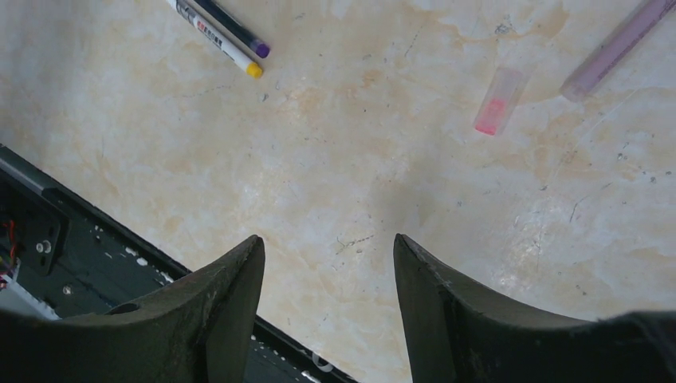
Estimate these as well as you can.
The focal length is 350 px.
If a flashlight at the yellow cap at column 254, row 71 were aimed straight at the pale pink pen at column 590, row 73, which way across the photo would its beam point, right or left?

Right.

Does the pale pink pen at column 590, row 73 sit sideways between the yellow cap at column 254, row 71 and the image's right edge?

Yes.

